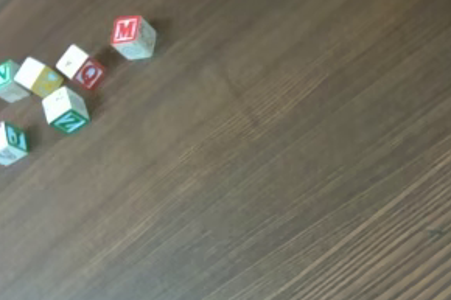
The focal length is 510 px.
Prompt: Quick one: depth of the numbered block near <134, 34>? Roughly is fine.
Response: 19 inches

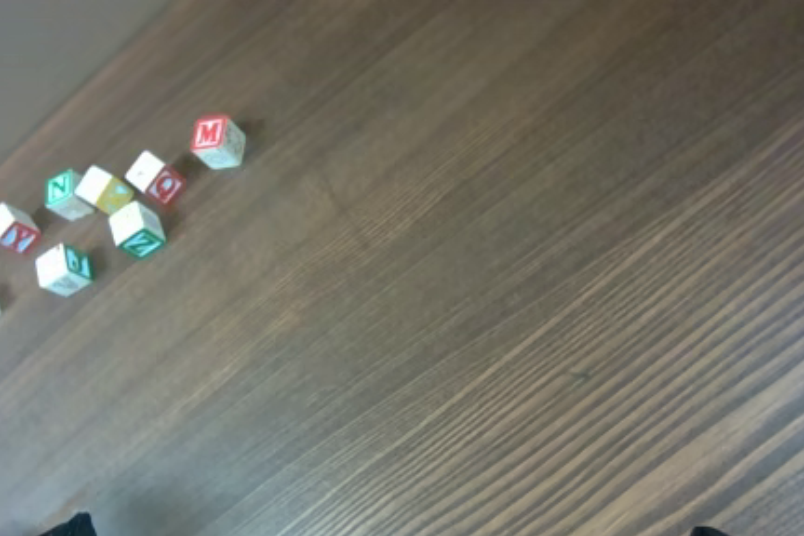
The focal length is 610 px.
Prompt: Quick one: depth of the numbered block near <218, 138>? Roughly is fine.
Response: 19 inches

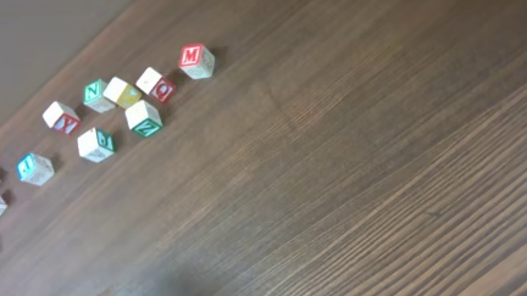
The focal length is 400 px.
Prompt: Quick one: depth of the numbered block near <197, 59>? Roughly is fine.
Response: 19 inches

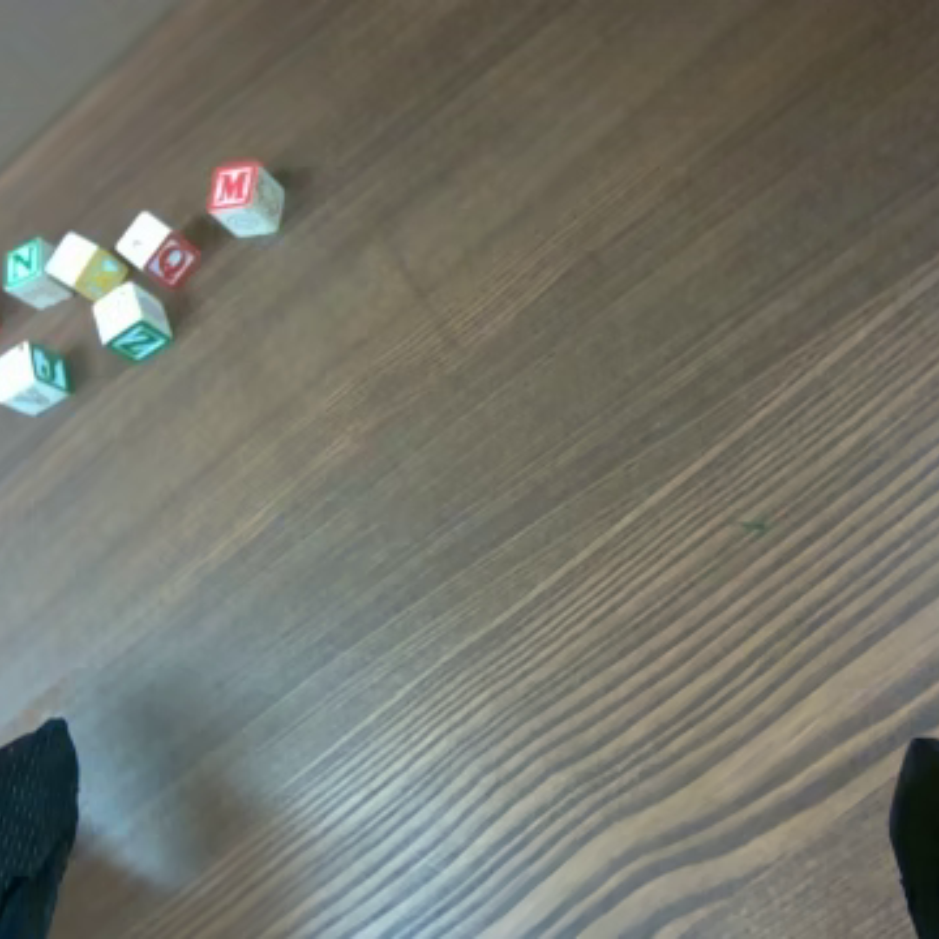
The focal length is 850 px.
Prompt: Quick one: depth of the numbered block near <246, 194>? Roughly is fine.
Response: 19 inches

